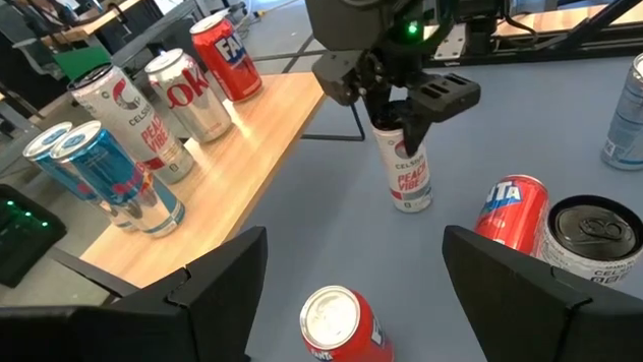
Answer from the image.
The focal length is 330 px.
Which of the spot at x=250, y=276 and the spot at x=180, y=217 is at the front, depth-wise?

The spot at x=250, y=276.

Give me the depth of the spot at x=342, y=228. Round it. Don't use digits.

Nineteen inches.

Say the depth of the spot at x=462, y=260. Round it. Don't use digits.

Four inches.

